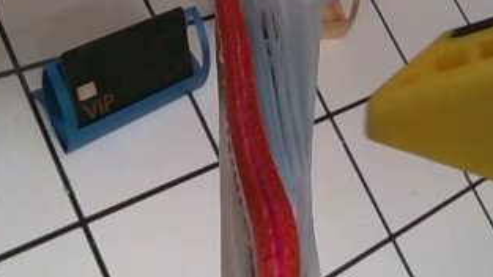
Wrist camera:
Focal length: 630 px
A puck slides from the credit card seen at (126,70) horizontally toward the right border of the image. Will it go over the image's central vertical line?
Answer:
yes
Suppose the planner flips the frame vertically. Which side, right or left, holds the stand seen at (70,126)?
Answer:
left
